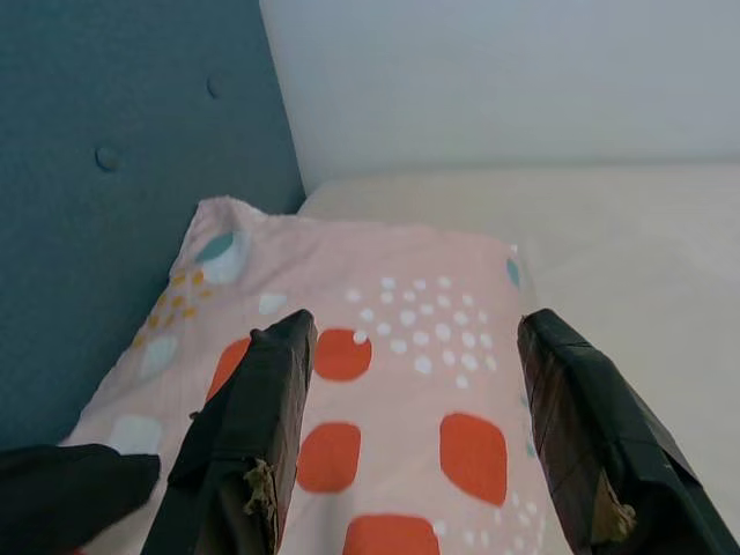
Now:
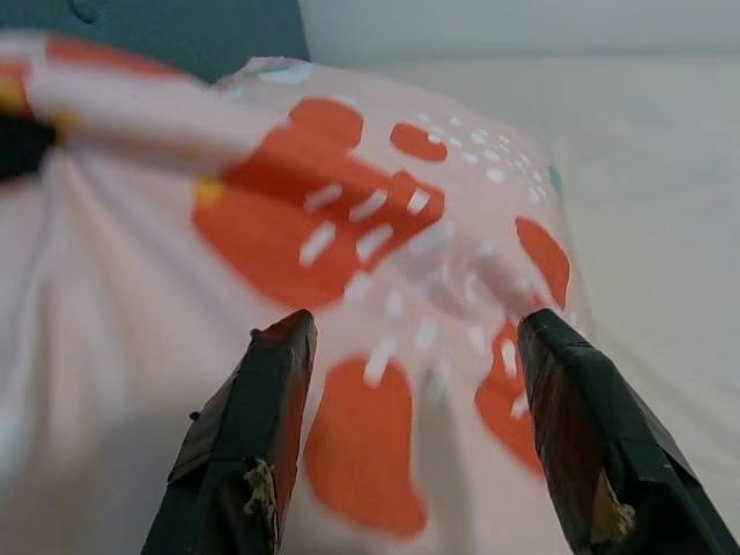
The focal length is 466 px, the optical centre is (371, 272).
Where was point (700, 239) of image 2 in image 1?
[660, 344]
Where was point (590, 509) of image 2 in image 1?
on the gripper
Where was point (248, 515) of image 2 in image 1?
on the gripper
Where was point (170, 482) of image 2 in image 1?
on the gripper
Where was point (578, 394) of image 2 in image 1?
on the gripper
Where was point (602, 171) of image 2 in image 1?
[567, 280]
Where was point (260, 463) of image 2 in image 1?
on the gripper
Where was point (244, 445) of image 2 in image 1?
on the gripper
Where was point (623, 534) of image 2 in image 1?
on the gripper
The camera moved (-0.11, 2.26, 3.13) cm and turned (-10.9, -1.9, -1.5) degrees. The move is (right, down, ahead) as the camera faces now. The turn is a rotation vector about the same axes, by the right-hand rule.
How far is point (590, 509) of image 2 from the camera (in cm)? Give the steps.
Match in image 1: it moves with the camera, so can't triangulate
Depth: about 7.2 cm
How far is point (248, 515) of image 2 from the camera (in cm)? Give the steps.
Match in image 1: it moves with the camera, so can't triangulate
Depth: about 6.6 cm
